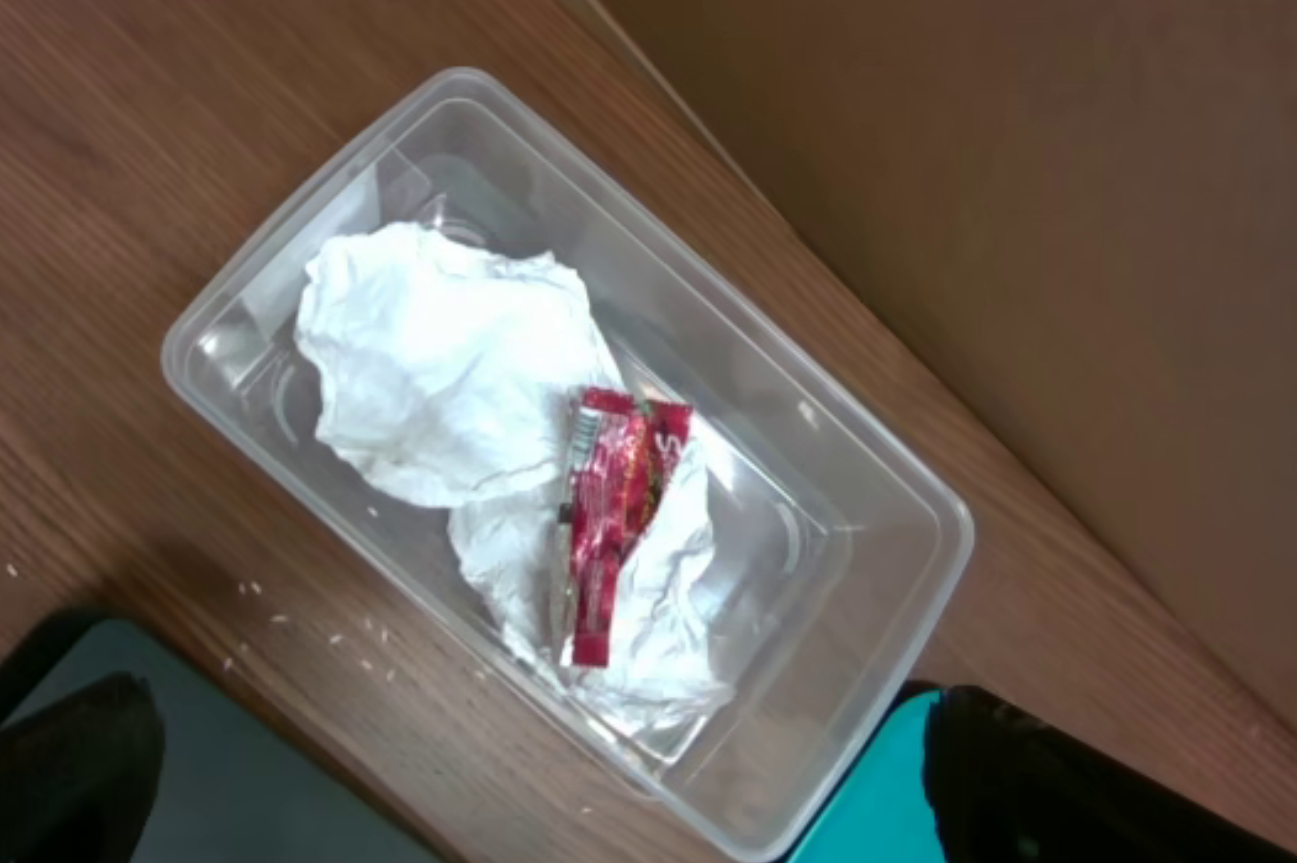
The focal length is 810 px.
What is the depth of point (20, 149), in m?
0.39
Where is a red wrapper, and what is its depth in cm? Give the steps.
Pixel: (630, 432)
Edges: (584, 663), (637, 400)
Size in pixels = √((637 - 584)² + (663 - 400)²) = 268 px
Actual size ≈ 13.1 cm
Depth = focal length · actual size / size in pixels = 810 · 13.1 / 268 = 39.6 cm
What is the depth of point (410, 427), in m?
0.39
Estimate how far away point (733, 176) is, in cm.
48.3
